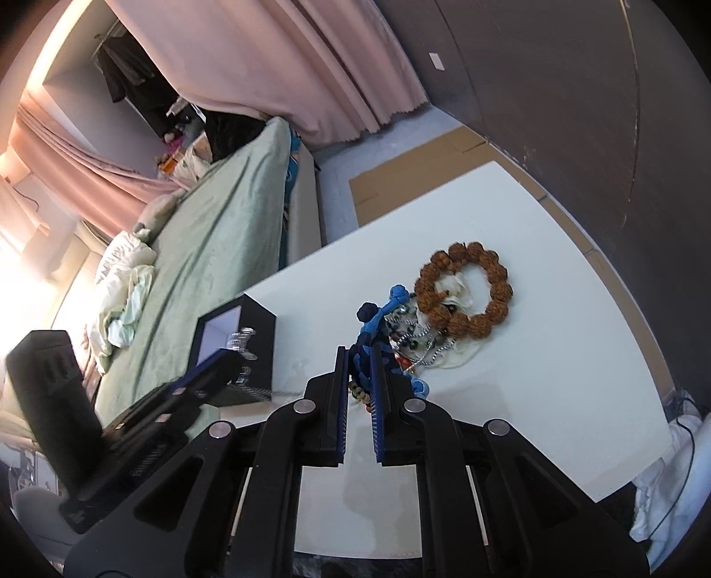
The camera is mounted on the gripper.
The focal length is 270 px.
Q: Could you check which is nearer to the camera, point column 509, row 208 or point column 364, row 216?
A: Point column 509, row 208.
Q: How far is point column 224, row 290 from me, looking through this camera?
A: 47.9cm.
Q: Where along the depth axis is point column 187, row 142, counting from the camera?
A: 165.4cm.
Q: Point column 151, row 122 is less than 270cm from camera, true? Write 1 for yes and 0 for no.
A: 1
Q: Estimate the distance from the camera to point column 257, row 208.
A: 67.0cm.
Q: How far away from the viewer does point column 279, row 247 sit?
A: 73.1cm.
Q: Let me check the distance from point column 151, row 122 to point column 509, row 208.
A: 246.5cm.
